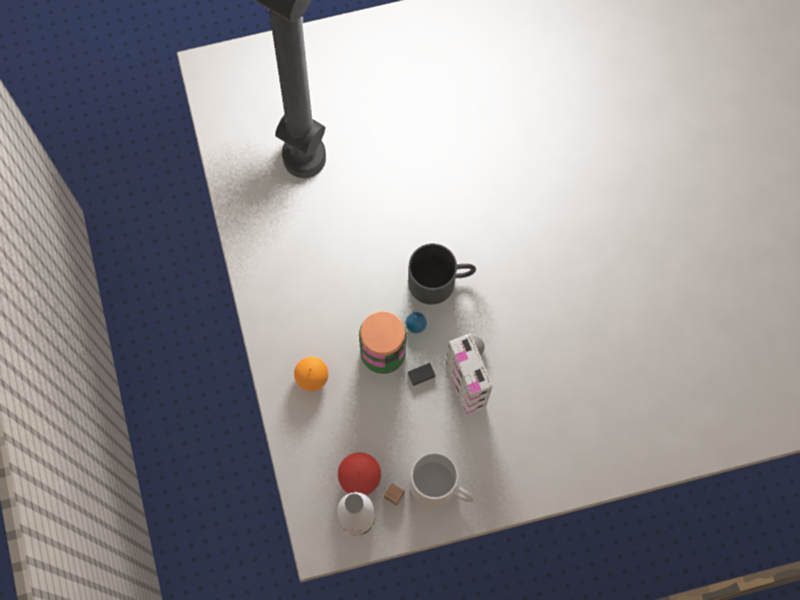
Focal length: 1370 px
further back: the box seen at (468, 374) or pixel (453, 546) - Pixel (453, 546)
pixel (351, 503) z-depth - 2.16 m
the mug seen at (436, 480) depth value - 2.40 m
depth of the jar seen at (382, 342) - 2.33 m
depth at the block seen at (421, 374) - 2.44 m
pixel (727, 248) camera range - 2.53 m
